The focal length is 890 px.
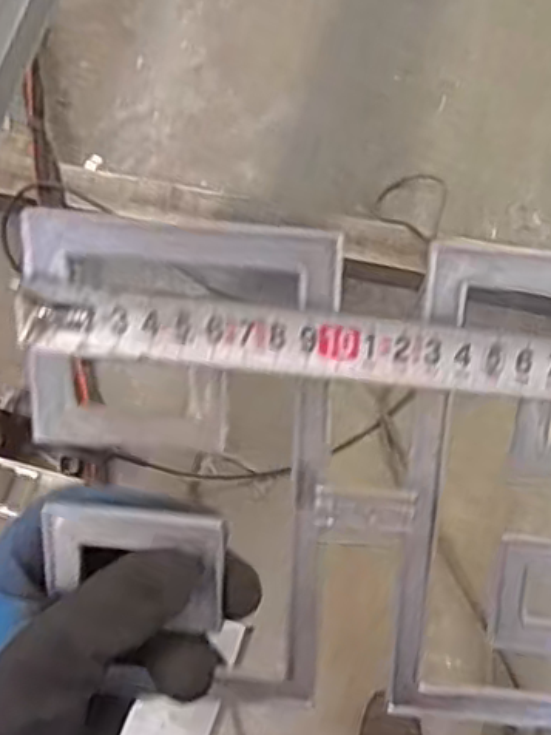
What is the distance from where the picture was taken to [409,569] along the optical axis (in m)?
0.308

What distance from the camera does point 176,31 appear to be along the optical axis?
5.822 ft

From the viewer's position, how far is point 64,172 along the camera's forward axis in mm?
1663

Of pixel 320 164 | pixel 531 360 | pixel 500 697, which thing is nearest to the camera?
pixel 531 360

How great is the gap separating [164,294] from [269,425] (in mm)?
837

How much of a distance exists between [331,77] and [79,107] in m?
0.472

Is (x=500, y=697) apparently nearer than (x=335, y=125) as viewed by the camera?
Yes

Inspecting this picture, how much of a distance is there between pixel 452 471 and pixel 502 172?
0.570 m

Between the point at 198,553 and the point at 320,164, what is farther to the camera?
the point at 320,164

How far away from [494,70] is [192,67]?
560 mm

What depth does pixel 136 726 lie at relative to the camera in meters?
0.924

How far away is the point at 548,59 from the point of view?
65.41 inches

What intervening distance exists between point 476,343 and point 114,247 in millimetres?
119

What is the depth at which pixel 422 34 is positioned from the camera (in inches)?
67.29

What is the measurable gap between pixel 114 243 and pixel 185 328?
3.4cm

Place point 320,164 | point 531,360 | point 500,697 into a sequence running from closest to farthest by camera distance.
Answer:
point 531,360 → point 500,697 → point 320,164

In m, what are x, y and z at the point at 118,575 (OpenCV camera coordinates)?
(-0.053, 0.072, 0.312)

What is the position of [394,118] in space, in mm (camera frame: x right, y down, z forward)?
(225, -454, 1677)

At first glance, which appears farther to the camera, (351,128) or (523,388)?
(351,128)

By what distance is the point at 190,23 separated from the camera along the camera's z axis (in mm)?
1784

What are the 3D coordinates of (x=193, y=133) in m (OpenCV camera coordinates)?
(-0.140, -0.421, 1.720)

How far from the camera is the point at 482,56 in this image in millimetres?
1674

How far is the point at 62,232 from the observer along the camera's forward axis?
0.299 meters
